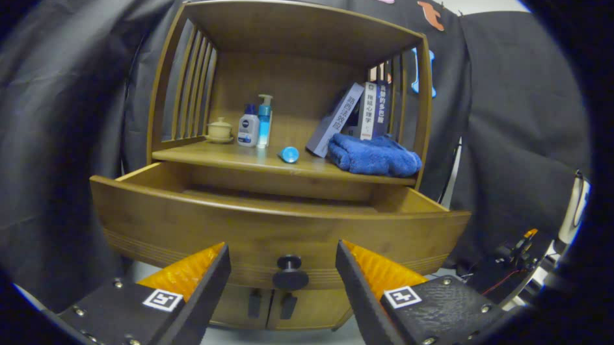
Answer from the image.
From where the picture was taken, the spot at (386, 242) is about 225 millimetres away.
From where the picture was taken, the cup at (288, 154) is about 393 millimetres away.
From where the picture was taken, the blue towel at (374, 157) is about 379 millimetres away.
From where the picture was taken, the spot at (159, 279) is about 79 millimetres away.
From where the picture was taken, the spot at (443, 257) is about 262 millimetres away.
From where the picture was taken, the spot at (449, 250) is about 260 millimetres away.
